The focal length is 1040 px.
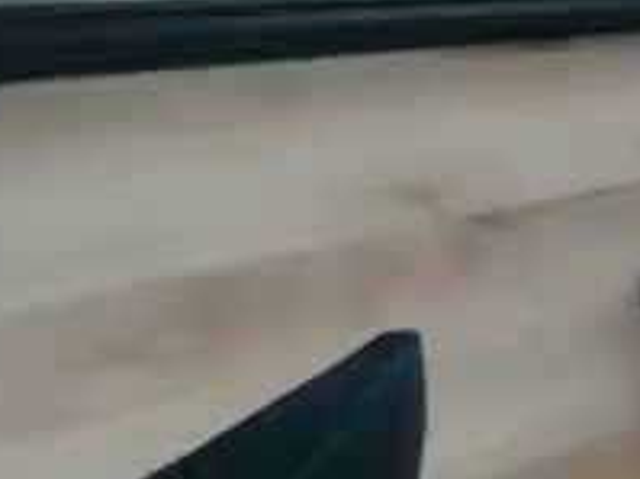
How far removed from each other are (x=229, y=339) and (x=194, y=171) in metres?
0.071

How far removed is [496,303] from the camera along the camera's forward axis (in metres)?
0.385

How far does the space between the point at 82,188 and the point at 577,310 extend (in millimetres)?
180

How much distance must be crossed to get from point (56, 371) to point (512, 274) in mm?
162

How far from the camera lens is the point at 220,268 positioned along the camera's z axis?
366mm

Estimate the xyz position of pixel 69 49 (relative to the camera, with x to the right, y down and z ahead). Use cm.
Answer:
(-8.6, -6.8, 40.1)

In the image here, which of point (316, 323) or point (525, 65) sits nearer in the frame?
point (316, 323)

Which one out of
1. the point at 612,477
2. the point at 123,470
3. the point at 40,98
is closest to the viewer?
the point at 123,470

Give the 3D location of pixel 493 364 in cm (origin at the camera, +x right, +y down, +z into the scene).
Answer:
(6.2, 4.4, 36.6)

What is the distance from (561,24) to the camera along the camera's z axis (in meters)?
0.497

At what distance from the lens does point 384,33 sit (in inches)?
17.80

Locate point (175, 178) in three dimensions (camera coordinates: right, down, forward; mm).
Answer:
(-47, -22, 386)

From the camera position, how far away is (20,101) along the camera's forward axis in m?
0.392

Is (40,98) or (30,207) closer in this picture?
(30,207)

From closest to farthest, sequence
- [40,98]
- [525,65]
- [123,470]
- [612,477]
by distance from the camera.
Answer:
1. [123,470]
2. [612,477]
3. [40,98]
4. [525,65]

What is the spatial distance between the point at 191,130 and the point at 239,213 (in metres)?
0.041

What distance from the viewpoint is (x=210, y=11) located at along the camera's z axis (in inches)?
16.49

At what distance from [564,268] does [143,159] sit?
0.161 meters

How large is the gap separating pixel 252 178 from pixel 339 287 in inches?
2.14

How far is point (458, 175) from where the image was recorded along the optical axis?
422mm

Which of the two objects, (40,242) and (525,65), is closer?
(40,242)

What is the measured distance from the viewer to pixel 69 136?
386mm

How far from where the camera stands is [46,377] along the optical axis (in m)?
0.328
